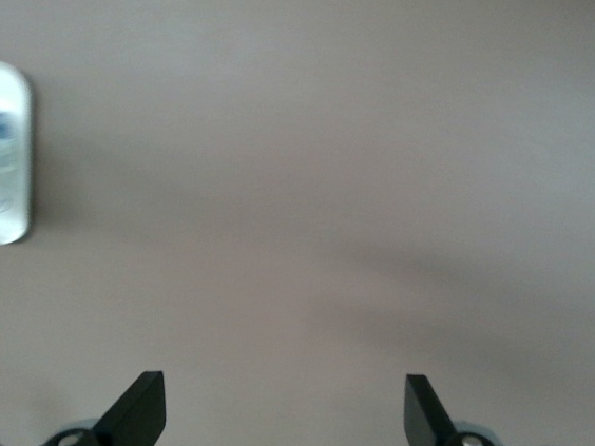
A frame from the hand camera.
Estimate how far from the lens pixel 178,376 is. (in m) Roughly is fine.
The camera is 0.58m from pixel 178,376.
Compare the depth of pixel 571,14 and pixel 217,418. Which is farther?
That would be pixel 217,418.
What's the camera depth reading for pixel 169,5? (in m) Roughly is fine.
Somewhere near 0.47m.
Does pixel 399,367 lie beyond 0.27m of the camera?
Yes.
What distance separates pixel 399,367 from pixel 217,418? (in m) Roughly is fine.
Estimated: 0.27m.
Estimate depth: pixel 241,207. (in m) Roughly is fine.
Pixel 241,207 sits about 0.52m away.
distance camera pixel 377,301
(in m) Roughly is fine.
I'd say 0.53m.
